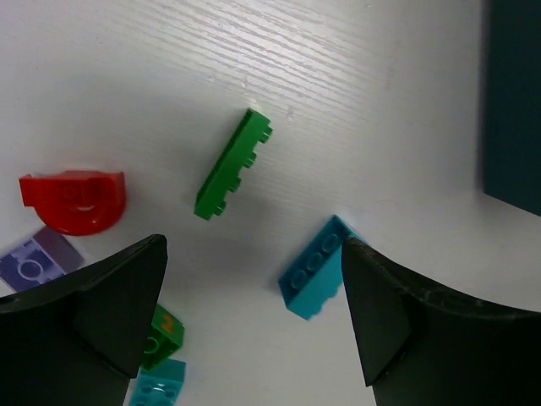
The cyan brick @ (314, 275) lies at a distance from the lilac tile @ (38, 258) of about 161 millimeters.
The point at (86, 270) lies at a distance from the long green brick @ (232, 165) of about 93 millimeters.
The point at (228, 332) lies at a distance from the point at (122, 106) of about 171 millimeters.
